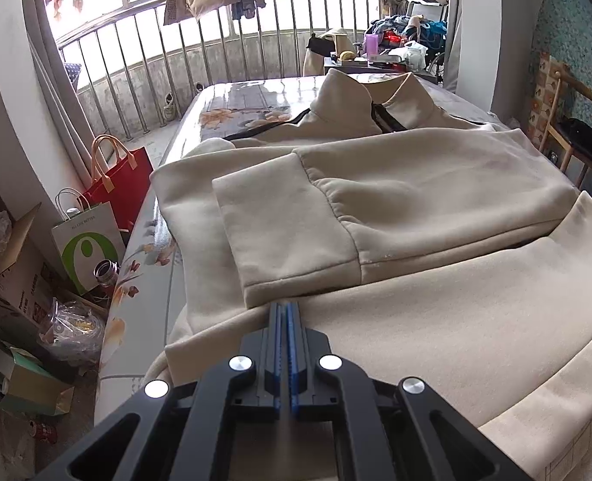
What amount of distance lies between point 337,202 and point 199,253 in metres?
0.089

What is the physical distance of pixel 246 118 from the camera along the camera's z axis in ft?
1.146

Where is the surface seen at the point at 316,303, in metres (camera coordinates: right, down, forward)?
(0.010, 0.031, 0.126)

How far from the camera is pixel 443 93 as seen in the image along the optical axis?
1.527 ft

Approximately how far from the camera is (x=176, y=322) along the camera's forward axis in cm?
12.2

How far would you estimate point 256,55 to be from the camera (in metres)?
1.722

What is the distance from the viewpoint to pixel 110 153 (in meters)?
1.546

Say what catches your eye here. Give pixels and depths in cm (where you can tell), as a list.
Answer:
- wooden chair (567, 146)
- sleeve cuff (278, 233): 15.1 cm
- cluttered side table (390, 52): 107.7 cm
- large beige zip-neck sweatshirt (429, 233): 14.9 cm
- floor stand paper bags (89, 243): 63.0 cm

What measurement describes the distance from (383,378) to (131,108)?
2247mm

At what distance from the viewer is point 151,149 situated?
1480 mm

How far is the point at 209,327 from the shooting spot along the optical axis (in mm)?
116

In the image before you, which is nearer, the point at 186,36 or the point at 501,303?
the point at 501,303

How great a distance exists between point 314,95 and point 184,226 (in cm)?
37.2

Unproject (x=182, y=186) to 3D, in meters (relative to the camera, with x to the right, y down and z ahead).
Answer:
(-0.092, -0.045, 0.201)

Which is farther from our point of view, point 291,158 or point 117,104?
point 117,104

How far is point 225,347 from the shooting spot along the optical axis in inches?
4.13

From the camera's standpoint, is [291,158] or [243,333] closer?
[243,333]

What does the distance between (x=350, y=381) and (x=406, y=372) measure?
0.164 ft
